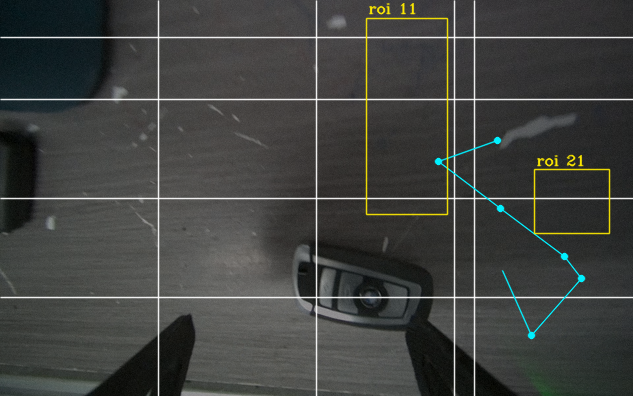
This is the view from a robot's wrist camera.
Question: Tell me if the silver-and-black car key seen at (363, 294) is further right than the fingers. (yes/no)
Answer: Yes.

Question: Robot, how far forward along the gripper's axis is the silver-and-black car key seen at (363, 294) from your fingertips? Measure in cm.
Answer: 2.3 cm.

